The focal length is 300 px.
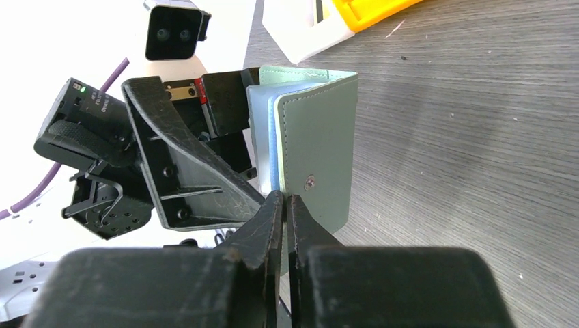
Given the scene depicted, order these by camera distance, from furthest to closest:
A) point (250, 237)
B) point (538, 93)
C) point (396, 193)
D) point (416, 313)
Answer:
point (396, 193)
point (538, 93)
point (250, 237)
point (416, 313)

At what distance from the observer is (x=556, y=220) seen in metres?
0.173

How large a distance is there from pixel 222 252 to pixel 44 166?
0.754 metres

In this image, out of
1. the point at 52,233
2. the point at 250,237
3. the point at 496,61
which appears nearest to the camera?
the point at 250,237

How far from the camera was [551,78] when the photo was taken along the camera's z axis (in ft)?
0.594

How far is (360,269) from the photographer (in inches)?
1.29

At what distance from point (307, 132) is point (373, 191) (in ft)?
0.591

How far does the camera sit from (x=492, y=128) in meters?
0.207

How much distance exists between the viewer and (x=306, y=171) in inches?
5.85

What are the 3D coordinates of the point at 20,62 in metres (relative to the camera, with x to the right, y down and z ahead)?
(-0.497, -0.188, 0.538)

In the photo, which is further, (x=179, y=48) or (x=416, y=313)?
(x=179, y=48)

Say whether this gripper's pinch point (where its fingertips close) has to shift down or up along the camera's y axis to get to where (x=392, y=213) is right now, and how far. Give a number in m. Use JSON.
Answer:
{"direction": "down", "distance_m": 0.028}

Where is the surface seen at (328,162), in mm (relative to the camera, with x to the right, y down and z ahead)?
(20, -1, 161)

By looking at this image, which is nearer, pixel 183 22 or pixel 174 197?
pixel 174 197

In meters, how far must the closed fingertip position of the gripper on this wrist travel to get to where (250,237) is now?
0.064

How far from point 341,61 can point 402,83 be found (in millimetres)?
104

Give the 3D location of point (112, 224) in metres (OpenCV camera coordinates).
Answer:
(-0.182, 0.061, 0.298)

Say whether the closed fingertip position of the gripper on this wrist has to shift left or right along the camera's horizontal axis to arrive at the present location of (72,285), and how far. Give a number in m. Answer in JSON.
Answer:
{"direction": "left", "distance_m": 0.020}

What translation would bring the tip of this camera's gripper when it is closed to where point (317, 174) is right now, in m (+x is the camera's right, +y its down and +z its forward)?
(0.017, -0.012, 0.008)

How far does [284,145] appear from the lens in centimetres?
13.1

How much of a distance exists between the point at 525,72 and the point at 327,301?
232 mm

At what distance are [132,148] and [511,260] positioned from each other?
0.307m

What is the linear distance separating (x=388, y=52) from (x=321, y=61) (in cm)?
11.8

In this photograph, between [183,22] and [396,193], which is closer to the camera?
[183,22]

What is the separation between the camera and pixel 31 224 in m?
0.286

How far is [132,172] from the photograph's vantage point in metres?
0.294

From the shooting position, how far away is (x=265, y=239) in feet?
0.278
